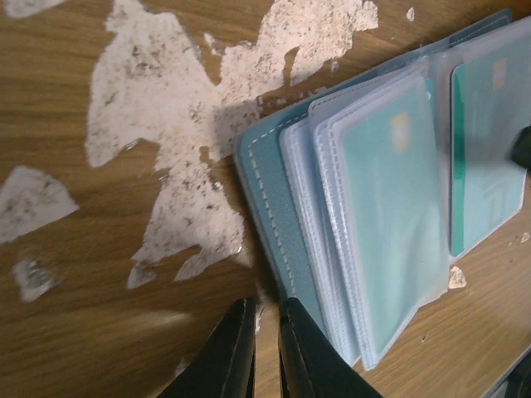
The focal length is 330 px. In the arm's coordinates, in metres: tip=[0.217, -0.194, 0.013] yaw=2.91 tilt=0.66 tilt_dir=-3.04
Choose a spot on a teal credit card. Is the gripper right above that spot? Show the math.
Teal credit card: pixel (491, 87)
Where the gripper would land: (255, 310)
Error right in the picture ≈ 0.096 m
Error up in the picture ≈ 0.068 m
Picture right, in the arm's axes = (cos(yaw), sin(yaw)) = (cos(2.91), sin(2.91)) = (-0.973, 0.230)
Picture up, in the arm's axes = (-sin(yaw), cos(yaw)) = (-0.230, -0.973)
Move = error right × picture right + error up × picture up = 0.096 × (-0.973, 0.230) + 0.068 × (-0.230, -0.973) = (-0.109, -0.044) m
New position = tip + move = (0.217, -0.194) + (-0.109, -0.044) = (0.108, -0.238) m
Length of the move = √((-0.109)² + (-0.044)²) = 0.118 m
Lined up (within 0.02 m)? 0.118 ≥ 0.02, so no
